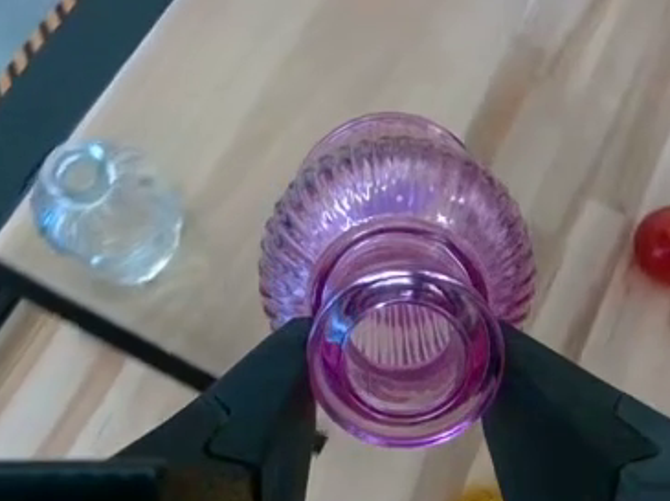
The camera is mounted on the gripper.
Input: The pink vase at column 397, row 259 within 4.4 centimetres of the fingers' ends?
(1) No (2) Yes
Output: (2) Yes
